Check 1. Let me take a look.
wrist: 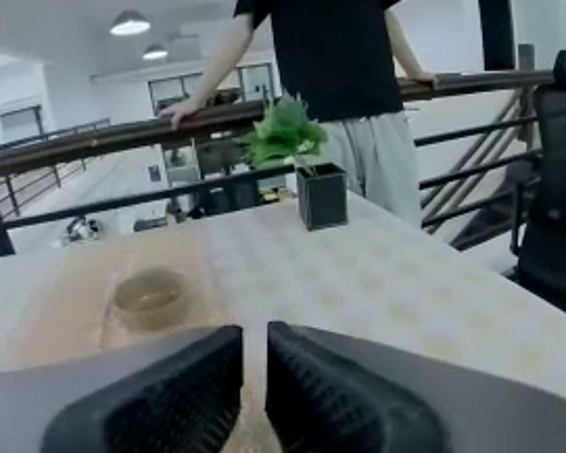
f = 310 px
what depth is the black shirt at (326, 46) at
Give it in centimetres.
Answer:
74.2 centimeters
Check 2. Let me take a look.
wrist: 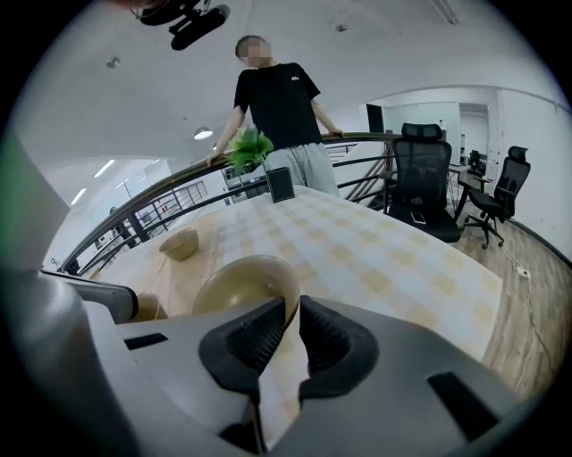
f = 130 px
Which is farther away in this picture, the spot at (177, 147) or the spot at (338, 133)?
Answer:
the spot at (177, 147)
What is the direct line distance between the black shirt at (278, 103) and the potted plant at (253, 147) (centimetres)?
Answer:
41.4 centimeters
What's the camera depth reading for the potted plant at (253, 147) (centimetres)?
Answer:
37.2 centimeters
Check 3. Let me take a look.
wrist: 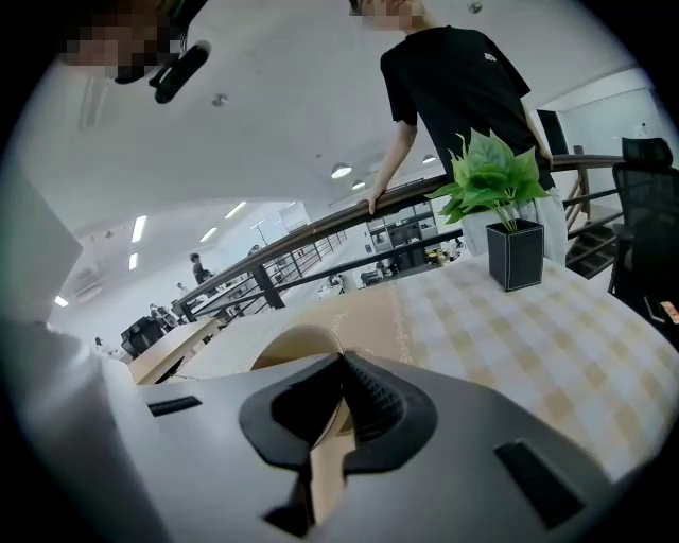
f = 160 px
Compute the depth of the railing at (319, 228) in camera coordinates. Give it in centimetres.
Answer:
66.1 centimeters
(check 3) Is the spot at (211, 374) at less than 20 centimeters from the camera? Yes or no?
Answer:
no
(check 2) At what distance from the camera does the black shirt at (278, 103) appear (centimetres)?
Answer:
53.2 centimeters
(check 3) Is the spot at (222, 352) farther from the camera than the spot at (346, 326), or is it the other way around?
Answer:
the spot at (222, 352)
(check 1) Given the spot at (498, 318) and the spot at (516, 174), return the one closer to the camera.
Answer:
the spot at (498, 318)
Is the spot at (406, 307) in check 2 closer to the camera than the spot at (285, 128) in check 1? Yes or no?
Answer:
yes
